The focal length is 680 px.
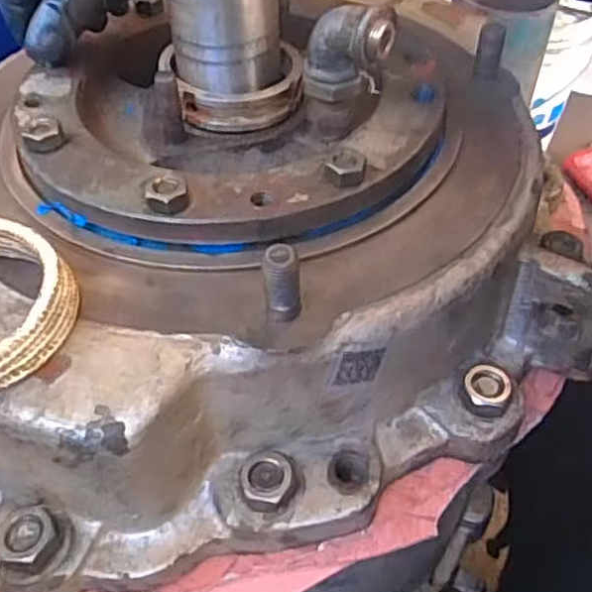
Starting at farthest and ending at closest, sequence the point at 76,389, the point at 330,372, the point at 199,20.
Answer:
the point at 199,20, the point at 330,372, the point at 76,389

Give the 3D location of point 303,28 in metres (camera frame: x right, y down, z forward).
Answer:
(0.005, -0.180, 0.442)

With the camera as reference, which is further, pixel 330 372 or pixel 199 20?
pixel 199 20

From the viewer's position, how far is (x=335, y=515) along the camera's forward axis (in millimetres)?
317

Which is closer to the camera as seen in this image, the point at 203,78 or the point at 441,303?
the point at 441,303

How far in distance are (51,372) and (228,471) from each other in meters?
0.098

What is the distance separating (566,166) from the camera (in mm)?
1323

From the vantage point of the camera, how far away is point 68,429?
0.269m

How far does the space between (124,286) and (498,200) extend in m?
0.192

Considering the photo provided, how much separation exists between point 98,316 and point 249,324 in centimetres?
6.7

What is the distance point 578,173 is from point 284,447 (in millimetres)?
1159

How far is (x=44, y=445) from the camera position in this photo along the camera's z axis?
276 mm

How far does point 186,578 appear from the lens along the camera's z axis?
0.322 metres

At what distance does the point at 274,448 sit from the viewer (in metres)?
0.336

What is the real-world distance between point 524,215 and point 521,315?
0.058 metres

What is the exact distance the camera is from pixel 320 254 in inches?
12.67

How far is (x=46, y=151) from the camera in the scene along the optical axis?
0.346 meters

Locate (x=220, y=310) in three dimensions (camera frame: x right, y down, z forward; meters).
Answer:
(-0.033, 0.006, 0.302)

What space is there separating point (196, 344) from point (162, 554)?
0.098 metres

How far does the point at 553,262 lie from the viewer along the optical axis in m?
0.344

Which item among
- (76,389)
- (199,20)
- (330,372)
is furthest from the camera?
(199,20)

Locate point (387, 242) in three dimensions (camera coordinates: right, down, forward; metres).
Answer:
(0.044, -0.026, 0.328)

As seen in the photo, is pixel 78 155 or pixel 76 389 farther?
pixel 78 155
